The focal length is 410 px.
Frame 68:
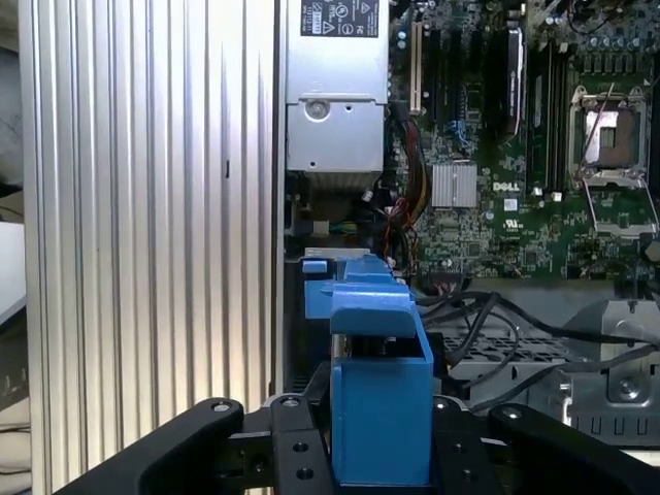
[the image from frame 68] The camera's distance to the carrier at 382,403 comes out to 100 millimeters.
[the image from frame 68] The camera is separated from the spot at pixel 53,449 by 434 millimeters.
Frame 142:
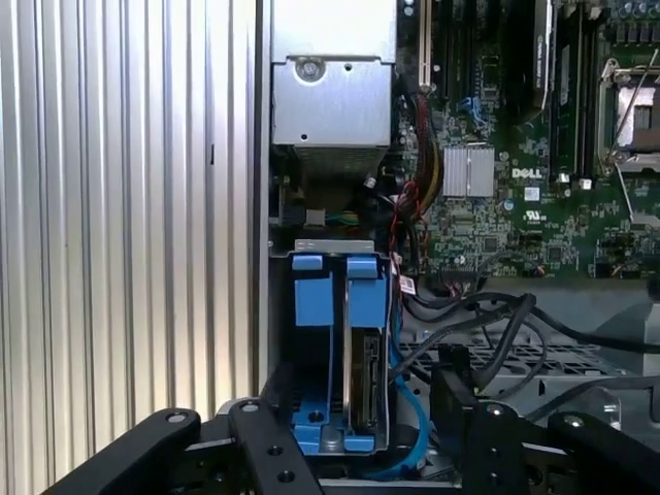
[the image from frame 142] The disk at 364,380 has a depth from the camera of 233 millimeters.
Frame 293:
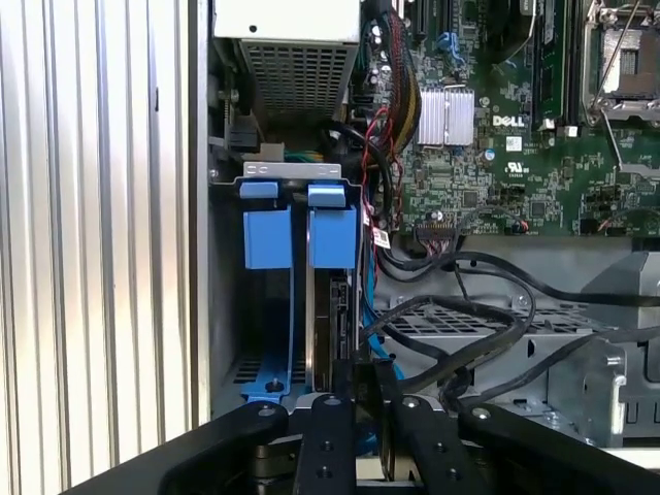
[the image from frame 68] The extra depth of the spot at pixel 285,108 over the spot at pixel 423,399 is 160 millimeters.
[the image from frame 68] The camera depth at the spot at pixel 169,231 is 430 millimeters.
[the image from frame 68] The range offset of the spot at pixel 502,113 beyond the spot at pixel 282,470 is 261 millimeters.
